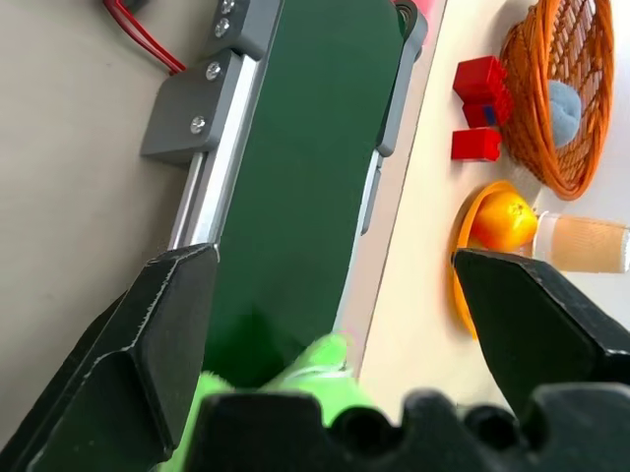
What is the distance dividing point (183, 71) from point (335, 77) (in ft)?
0.228

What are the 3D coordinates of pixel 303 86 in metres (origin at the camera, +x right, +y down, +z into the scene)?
(-0.003, -0.066, 0.172)

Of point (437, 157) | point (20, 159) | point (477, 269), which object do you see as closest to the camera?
point (477, 269)

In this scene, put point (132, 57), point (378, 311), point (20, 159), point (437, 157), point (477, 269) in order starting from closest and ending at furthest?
point (477, 269) → point (20, 159) → point (132, 57) → point (378, 311) → point (437, 157)

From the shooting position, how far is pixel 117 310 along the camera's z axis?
0.064m

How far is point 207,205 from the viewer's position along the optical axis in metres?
0.140

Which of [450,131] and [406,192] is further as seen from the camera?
[450,131]

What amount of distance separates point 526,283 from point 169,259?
6.8 cm

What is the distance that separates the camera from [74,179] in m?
0.162

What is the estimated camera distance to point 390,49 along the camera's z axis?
8.65 inches

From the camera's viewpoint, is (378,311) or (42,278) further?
(378,311)

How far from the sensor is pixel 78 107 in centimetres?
16.0

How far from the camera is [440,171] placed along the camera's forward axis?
40.6cm

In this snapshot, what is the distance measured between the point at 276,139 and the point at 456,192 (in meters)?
0.325

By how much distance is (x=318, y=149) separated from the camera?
0.182 m

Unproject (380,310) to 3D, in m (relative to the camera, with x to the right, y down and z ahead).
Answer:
(0.060, 0.066, 0.342)

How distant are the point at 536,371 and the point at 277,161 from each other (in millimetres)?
121

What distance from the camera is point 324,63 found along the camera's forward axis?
180 millimetres

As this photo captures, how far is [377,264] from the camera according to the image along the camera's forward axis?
333mm

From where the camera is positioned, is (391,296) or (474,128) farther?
(474,128)

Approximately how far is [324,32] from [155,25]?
77mm

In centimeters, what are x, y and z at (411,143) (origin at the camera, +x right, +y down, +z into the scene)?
(9.4, -8.6, 36.4)

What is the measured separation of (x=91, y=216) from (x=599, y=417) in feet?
0.589
